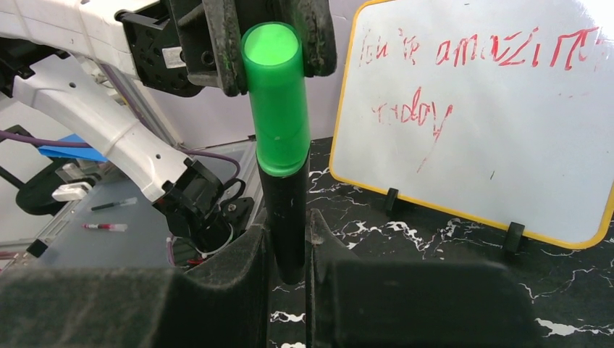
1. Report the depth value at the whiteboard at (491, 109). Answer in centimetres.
35.3 centimetres.
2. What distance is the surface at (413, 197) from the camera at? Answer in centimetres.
41.9 centimetres.
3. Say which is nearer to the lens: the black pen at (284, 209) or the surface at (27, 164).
The black pen at (284, 209).
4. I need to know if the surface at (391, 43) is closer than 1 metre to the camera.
Yes.
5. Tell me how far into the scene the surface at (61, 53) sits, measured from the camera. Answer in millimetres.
360 millimetres.
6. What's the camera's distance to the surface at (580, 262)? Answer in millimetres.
325 millimetres.
